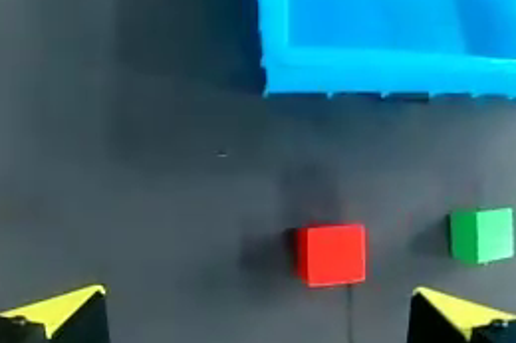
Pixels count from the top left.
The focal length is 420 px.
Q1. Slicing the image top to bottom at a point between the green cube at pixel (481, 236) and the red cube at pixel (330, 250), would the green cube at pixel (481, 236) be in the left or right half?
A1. right

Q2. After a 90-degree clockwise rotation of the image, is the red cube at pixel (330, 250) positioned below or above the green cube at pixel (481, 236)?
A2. above

